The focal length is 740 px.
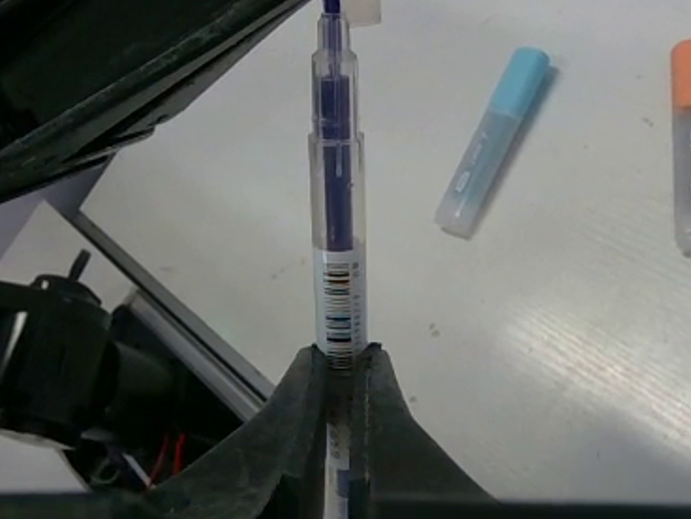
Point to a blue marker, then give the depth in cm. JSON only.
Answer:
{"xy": [492, 141], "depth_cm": 42.2}

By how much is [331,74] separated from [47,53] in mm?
54

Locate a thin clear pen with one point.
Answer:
(335, 205)

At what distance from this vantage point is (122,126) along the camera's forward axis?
0.515 feet

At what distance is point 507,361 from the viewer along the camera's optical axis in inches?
14.83

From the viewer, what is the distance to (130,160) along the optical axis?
25.77 inches

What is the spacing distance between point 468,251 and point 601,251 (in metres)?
0.076

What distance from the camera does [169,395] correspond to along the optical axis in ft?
1.553

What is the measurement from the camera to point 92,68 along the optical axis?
135 millimetres

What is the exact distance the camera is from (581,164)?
0.398 metres

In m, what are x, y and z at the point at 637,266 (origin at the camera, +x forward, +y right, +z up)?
(0.357, 0.144, -0.003)

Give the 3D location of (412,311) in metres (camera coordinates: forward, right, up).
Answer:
(0.423, 0.038, -0.030)

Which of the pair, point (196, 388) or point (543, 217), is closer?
point (543, 217)

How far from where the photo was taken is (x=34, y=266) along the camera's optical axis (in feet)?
2.161

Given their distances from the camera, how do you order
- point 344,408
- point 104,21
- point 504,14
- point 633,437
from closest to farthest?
point 344,408
point 104,21
point 633,437
point 504,14

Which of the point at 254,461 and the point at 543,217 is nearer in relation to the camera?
the point at 254,461

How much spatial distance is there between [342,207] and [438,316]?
11.35 inches

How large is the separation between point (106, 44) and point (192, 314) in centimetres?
40.9

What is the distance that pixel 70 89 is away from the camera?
0.451ft
